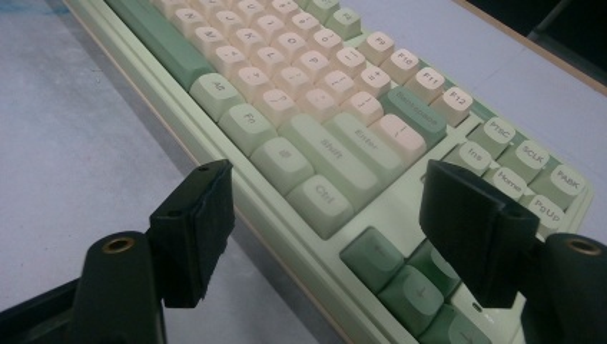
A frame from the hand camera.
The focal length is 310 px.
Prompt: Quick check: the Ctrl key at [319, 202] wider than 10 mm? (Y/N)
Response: Y

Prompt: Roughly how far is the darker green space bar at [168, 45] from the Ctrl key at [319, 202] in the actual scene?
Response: approximately 109 mm

